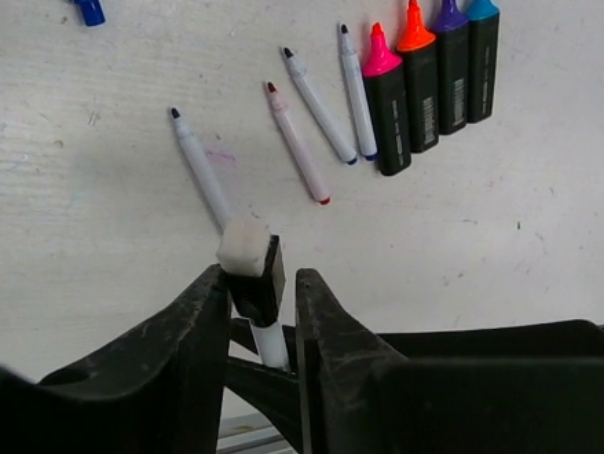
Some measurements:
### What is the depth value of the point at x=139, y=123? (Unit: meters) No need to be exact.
roughly 0.27 meters

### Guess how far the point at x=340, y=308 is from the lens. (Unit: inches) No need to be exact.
roughly 4 inches

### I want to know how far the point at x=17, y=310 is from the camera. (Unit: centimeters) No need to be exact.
roughly 27 centimeters

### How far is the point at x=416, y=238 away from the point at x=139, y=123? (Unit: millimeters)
roughly 234 millimeters

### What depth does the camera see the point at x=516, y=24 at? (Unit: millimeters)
roughly 383 millimeters

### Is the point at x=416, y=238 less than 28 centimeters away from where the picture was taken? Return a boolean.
false

